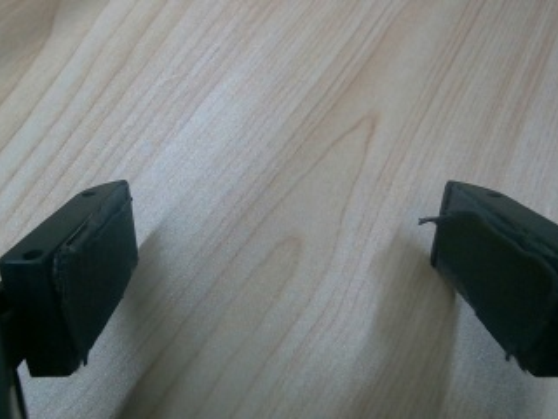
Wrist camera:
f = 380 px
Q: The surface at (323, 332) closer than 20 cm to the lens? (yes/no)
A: yes
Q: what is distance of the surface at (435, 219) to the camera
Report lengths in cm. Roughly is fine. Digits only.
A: 11
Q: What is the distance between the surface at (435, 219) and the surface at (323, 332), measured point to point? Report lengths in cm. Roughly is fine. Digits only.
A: 4
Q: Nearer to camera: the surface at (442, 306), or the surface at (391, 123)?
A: surface at (442, 306)
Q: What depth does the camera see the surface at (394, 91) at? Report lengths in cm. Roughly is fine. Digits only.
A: 13
